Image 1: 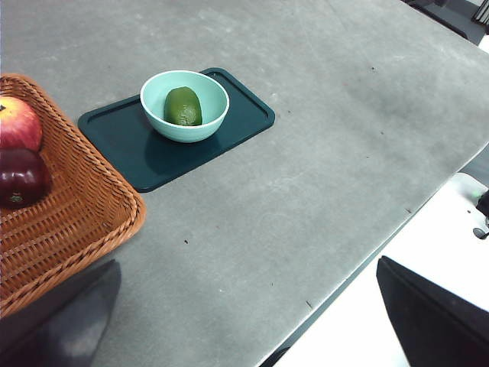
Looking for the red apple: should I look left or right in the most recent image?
Left
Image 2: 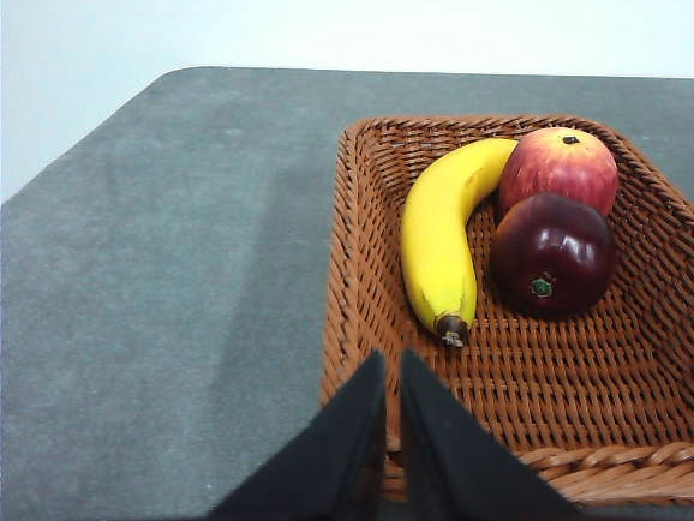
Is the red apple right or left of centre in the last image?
Right
